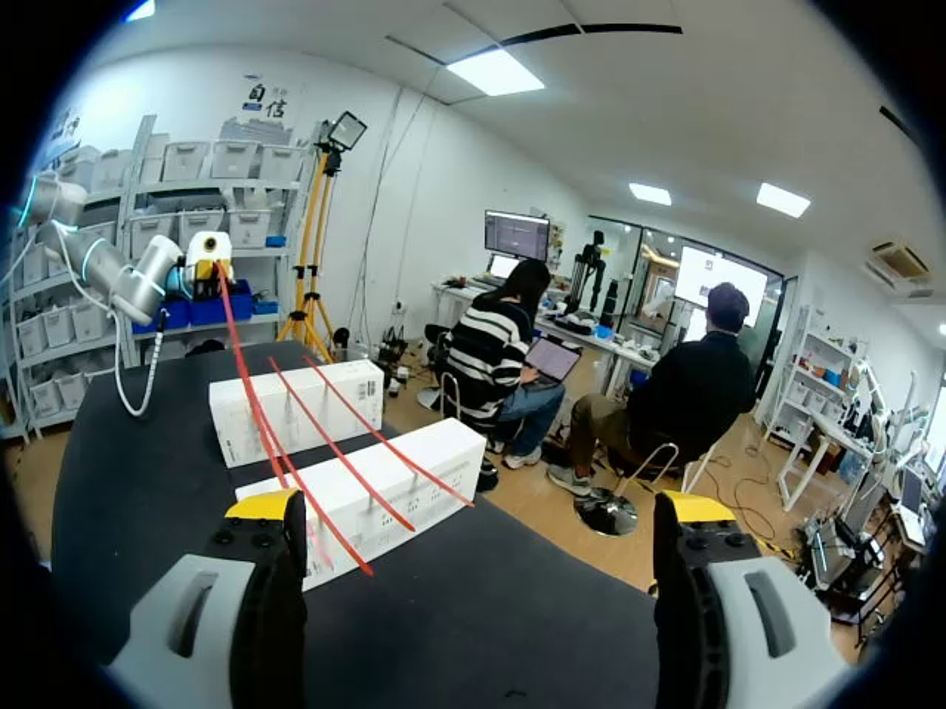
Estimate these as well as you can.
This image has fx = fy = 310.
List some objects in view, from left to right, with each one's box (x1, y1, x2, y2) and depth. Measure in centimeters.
1. white cardboard box: [208, 360, 383, 468]; 45.1 cm
2. white cardboard box: [236, 418, 485, 591]; 32.9 cm
3. yellow tripod: [276, 149, 340, 363]; 184.7 cm
4. white desk: [432, 284, 655, 396]; 165.2 cm
5. laptop: [472, 254, 519, 288]; 260.0 cm
6. computer monitor: [485, 210, 550, 261]; 235.7 cm
7. computer monitor: [488, 254, 519, 279]; 259.5 cm
8. laptop: [525, 338, 581, 390]; 162.5 cm
9. black tripod: [565, 230, 605, 315]; 368.0 cm
10. black chair: [574, 434, 684, 536]; 138.9 cm
11. computer monitor: [674, 247, 767, 326]; 154.2 cm

